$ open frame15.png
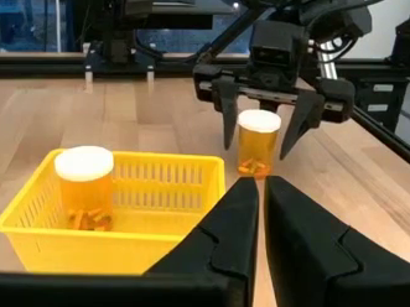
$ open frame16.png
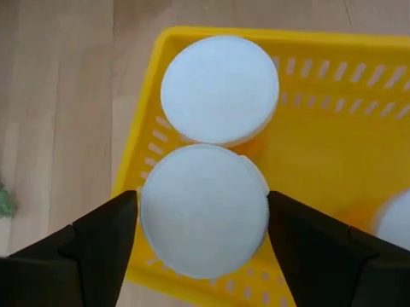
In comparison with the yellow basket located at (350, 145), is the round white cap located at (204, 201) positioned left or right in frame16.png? left
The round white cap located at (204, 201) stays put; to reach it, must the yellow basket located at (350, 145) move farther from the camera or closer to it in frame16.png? closer
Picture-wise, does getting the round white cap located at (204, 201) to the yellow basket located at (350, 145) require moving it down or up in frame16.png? up
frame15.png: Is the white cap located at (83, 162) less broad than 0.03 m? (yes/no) no
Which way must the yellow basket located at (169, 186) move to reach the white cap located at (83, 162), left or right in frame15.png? left
